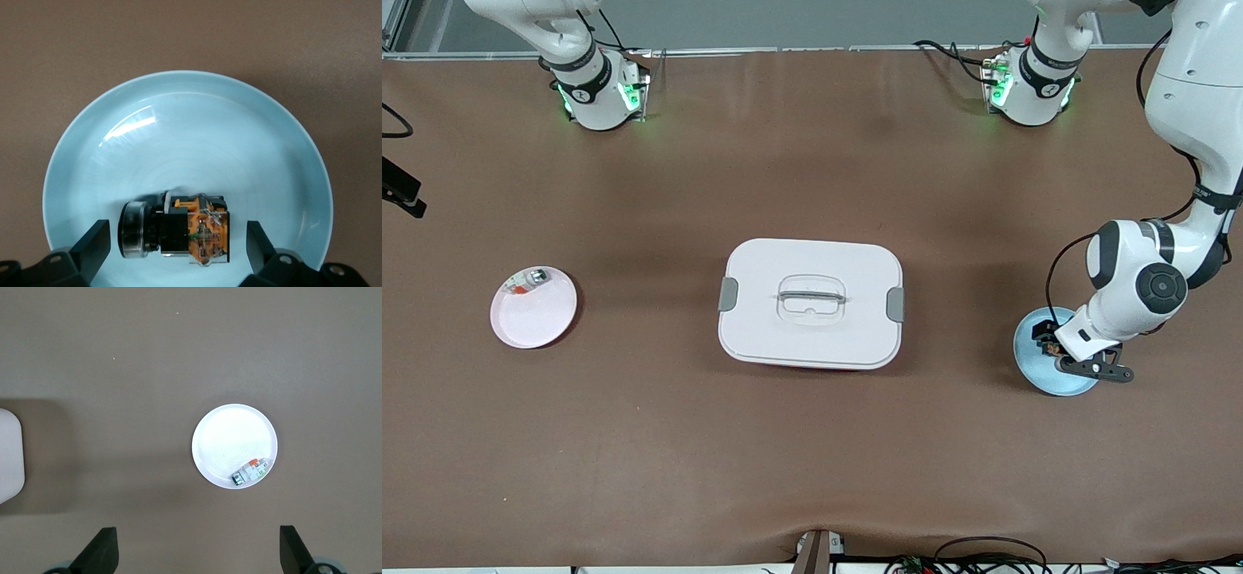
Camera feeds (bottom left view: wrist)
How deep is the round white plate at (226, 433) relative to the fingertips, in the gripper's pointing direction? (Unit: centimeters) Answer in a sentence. Along the tool axis, the round white plate at (226, 433) sits beyond the tool tip by 44.7 cm.
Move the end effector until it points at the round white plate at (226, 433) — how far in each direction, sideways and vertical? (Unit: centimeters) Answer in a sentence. Getting the TCP in line with the round white plate at (226, 433) takes 3.6 cm to the right and 0.2 cm up.
